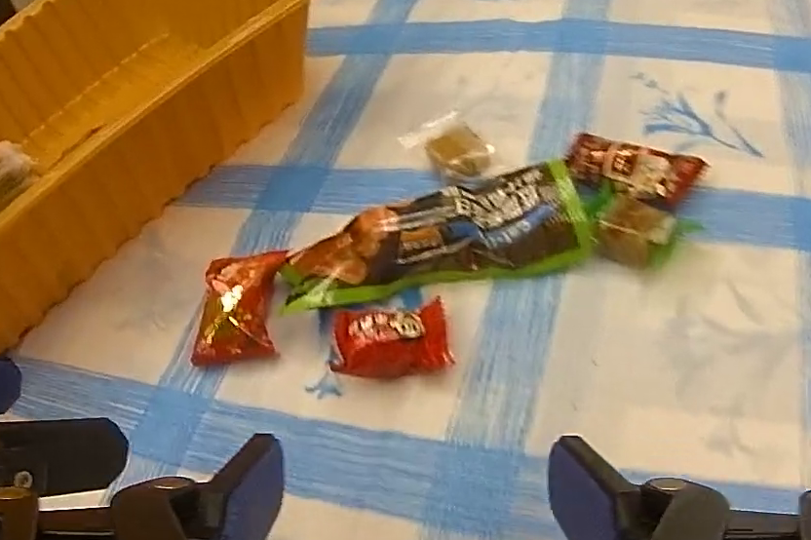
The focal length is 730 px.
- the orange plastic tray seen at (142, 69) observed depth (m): 0.415
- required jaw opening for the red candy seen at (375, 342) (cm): 2.1
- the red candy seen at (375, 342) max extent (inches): 1.4
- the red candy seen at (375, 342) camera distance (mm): 228
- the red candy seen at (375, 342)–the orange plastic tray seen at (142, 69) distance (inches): 11.2
